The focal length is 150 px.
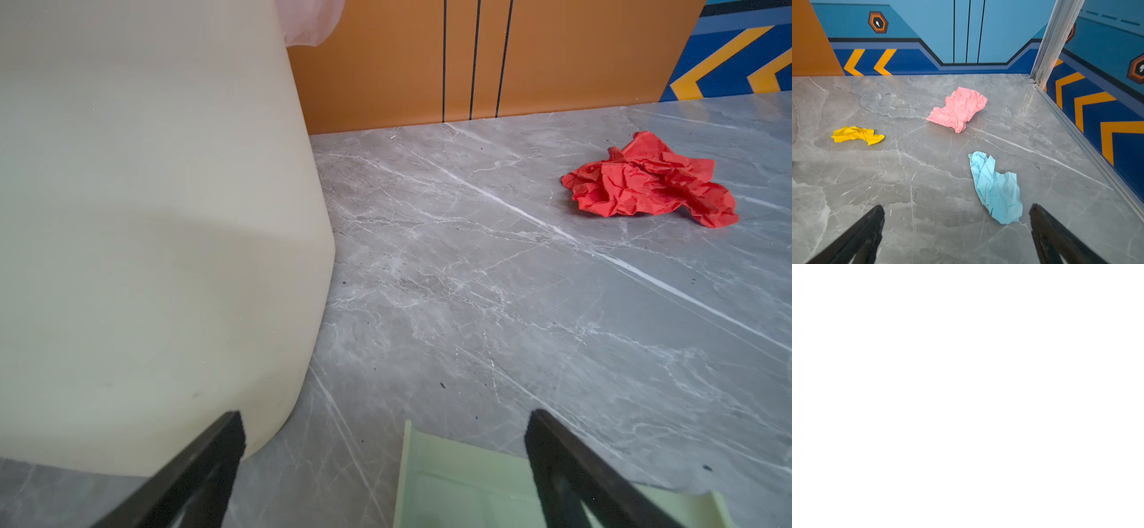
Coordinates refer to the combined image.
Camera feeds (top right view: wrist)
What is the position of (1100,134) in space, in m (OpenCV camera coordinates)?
(0.273, 0.004, 0.331)

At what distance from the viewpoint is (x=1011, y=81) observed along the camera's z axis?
414 mm

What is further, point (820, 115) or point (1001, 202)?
point (820, 115)

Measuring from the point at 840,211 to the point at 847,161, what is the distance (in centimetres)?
7.1

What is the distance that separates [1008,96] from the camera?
0.363 m

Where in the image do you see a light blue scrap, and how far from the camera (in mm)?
(996, 189), 196 mm

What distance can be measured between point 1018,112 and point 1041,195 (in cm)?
16.4

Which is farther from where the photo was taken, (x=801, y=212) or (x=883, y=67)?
(x=883, y=67)

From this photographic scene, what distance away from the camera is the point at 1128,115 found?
281 mm

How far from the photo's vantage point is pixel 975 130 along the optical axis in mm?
278

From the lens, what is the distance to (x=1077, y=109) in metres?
0.379

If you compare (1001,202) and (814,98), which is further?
(814,98)

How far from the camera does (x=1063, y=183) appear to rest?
222 mm

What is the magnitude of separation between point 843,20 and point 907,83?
0.657 feet

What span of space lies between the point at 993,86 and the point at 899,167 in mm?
289

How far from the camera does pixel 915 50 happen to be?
15.55 inches

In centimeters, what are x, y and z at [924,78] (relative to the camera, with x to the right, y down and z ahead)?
(-11.9, -13.6, 39.2)

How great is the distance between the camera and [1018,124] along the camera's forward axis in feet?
0.976
